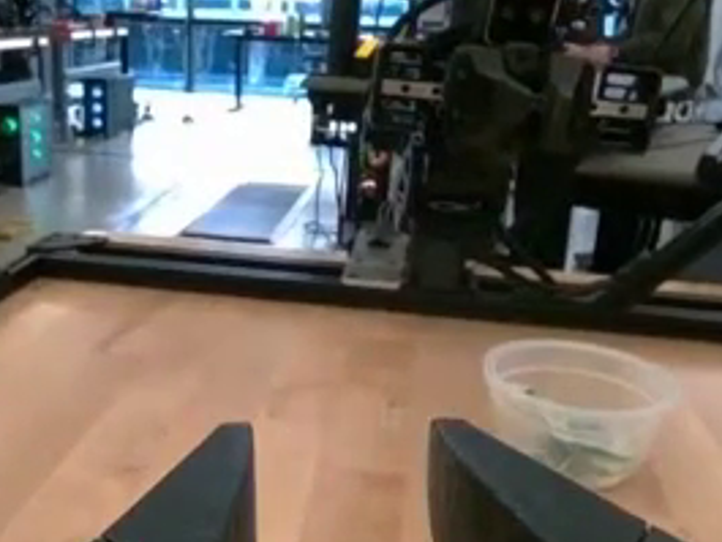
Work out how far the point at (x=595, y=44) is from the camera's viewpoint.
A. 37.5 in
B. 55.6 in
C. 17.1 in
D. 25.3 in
D. 25.3 in
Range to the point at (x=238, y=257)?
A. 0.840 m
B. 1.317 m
A. 0.840 m
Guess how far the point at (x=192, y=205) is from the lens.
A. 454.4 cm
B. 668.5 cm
A. 454.4 cm
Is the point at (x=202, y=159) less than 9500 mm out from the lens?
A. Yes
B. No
A. Yes
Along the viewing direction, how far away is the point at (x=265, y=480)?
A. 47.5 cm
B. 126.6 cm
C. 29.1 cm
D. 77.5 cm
A. 47.5 cm
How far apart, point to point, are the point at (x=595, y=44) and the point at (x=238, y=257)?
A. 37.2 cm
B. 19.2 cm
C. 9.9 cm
A. 37.2 cm
